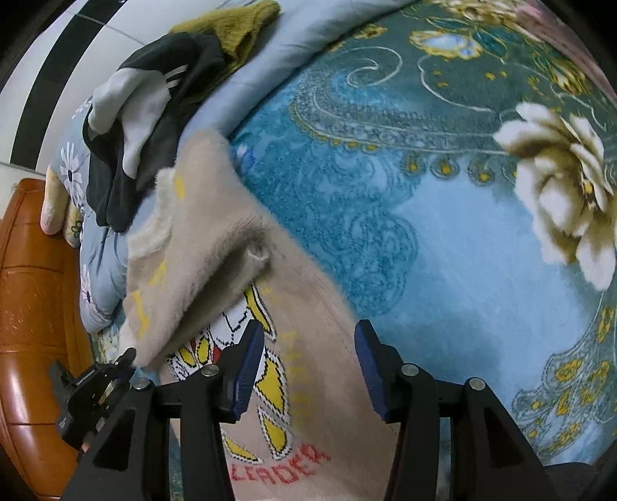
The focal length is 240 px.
range delta the surface at 425,365 minus the surface at 371,371: 0.057m.
the surface at 230,104 range from camera: 0.227m.
measured depth of the surface at 245,278: 0.198m.
the surface at 418,158 camera depth: 0.159m.
lens-to-surface at 267,190 distance: 0.228m.
lens-to-surface at 322,292 distance: 0.172m.
est. distance the surface at 418,158 to the surface at 425,365: 0.155m.
